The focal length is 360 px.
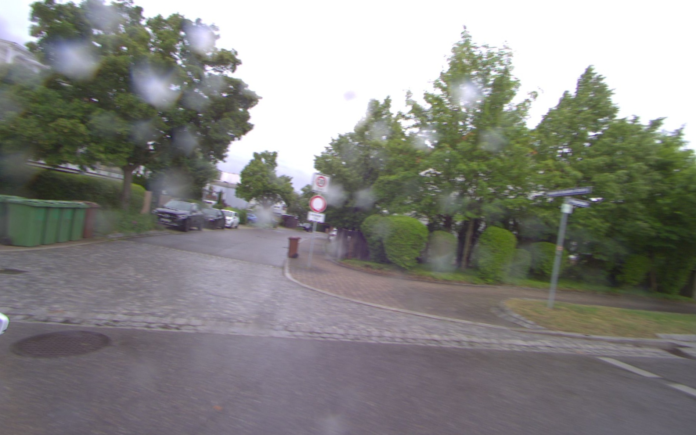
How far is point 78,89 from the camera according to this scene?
11.4m

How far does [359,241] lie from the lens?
57.8 ft

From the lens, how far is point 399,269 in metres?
14.5

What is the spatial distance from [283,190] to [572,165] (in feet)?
110

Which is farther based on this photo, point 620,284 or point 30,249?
point 620,284

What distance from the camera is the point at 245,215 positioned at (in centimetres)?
4728

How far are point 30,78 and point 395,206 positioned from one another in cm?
1382

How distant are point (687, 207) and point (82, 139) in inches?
852

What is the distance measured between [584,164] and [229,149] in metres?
14.0

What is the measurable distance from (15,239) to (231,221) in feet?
73.4

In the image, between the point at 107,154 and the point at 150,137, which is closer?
the point at 107,154

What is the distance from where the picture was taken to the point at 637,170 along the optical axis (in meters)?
14.5

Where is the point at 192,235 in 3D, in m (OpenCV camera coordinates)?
(-8.03, 0.91, 18.75)

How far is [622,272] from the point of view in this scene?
1927cm

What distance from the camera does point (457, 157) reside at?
1368 centimetres

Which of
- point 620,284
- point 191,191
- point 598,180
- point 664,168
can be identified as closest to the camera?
point 598,180

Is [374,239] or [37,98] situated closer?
[37,98]

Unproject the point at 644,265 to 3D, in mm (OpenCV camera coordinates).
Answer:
(12563, 1970, 15284)

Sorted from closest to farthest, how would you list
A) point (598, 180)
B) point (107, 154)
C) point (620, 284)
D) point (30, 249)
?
point (30, 249) → point (107, 154) → point (598, 180) → point (620, 284)

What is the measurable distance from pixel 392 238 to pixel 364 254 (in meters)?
3.43

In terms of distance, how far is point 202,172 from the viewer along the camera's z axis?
3060cm

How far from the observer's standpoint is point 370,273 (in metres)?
14.4

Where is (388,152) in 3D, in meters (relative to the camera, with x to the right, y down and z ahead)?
(1.94, -3.02, 17.57)
